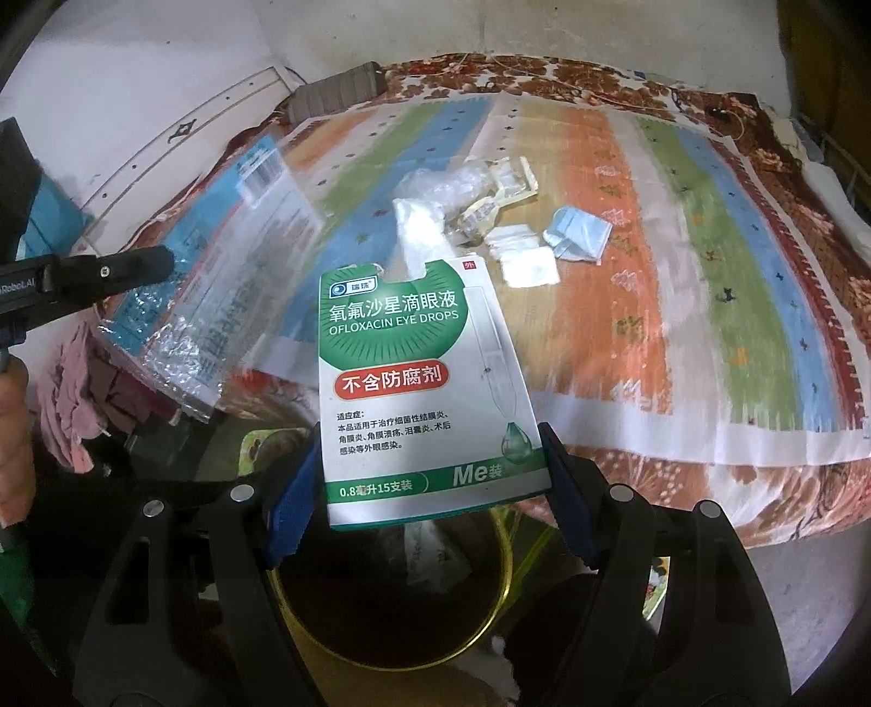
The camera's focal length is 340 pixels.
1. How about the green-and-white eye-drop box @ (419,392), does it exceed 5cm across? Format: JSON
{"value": true}
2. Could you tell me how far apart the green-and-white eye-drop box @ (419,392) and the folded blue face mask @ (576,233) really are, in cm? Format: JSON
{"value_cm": 30.8}
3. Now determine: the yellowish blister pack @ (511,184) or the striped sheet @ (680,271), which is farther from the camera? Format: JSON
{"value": "yellowish blister pack"}
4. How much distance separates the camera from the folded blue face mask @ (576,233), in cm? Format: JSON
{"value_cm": 32.9}
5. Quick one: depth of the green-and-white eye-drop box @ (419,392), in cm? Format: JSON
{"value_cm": 10.7}
